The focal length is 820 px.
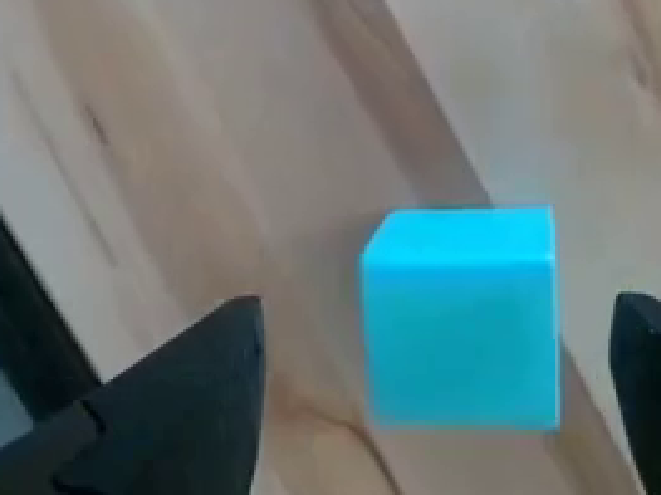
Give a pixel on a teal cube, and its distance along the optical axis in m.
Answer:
(461, 315), 0.127 m

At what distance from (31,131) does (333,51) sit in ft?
0.222

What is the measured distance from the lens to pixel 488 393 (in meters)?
0.130

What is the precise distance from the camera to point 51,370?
187 millimetres

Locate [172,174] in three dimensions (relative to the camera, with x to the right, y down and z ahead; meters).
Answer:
(-0.032, -0.015, 0.167)

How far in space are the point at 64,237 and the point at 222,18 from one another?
6.0cm

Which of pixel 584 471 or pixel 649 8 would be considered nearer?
pixel 649 8

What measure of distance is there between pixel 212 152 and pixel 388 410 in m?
0.063

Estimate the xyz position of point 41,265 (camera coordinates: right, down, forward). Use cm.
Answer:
(-6.3, 0.4, 18.1)

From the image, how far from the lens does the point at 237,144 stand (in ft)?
0.529

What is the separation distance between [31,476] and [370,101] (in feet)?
0.339

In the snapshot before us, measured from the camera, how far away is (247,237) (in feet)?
0.548

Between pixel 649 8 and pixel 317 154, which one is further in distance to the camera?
pixel 317 154

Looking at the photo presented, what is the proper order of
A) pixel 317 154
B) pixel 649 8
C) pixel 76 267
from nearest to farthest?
pixel 649 8 → pixel 317 154 → pixel 76 267

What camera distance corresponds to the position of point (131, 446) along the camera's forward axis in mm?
68

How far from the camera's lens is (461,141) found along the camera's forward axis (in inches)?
5.90

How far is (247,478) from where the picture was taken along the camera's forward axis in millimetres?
98

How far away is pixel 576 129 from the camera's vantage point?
0.144m
